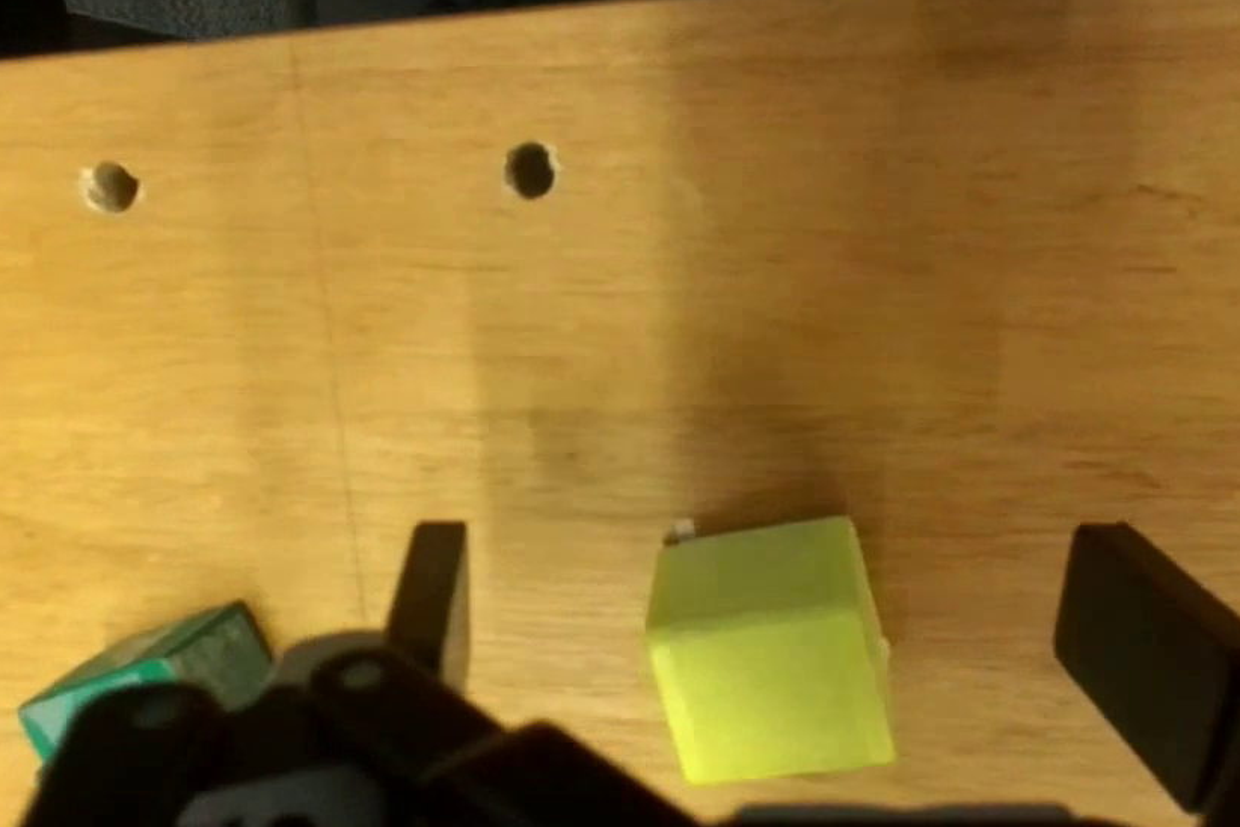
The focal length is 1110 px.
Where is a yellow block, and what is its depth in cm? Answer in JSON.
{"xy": [774, 676], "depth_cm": 16.6}
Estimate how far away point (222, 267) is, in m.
0.206
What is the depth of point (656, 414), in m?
0.195
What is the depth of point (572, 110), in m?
0.184
